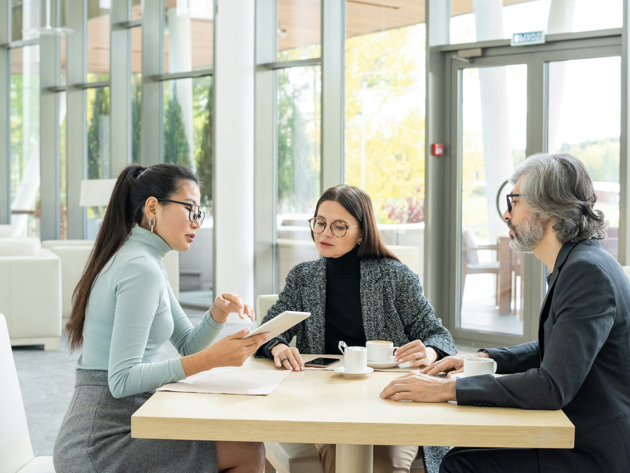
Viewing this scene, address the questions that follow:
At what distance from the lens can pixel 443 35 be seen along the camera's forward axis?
5.76 metres

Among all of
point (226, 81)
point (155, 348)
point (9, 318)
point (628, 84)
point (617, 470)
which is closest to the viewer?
point (617, 470)

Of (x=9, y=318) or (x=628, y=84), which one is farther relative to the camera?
(x=9, y=318)

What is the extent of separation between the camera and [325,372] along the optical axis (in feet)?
6.55

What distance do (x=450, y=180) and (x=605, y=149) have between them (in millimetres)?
1282

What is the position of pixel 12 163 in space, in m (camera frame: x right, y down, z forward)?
(-5.06, -1.22, 11.37)

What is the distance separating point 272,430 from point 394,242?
4790 millimetres

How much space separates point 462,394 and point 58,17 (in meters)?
9.98

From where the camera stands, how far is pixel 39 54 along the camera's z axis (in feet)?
33.4

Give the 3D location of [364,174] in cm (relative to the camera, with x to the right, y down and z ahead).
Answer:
(47, -59, 638)

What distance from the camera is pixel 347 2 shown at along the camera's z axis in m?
6.44

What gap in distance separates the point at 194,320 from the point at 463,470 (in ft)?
18.3

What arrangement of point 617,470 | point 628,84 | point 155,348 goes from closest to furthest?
point 617,470 < point 155,348 < point 628,84

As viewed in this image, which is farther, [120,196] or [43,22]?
[43,22]

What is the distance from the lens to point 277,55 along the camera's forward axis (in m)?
7.04

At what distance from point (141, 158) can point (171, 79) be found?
103cm

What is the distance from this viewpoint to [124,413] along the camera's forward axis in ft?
6.03

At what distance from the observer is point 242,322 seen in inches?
274

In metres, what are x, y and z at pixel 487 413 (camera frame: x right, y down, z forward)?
(0.39, 0.40, 1.54)

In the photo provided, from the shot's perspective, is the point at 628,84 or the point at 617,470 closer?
the point at 617,470

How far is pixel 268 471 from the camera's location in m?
2.46

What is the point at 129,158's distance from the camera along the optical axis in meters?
8.85

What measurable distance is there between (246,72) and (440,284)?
116 inches
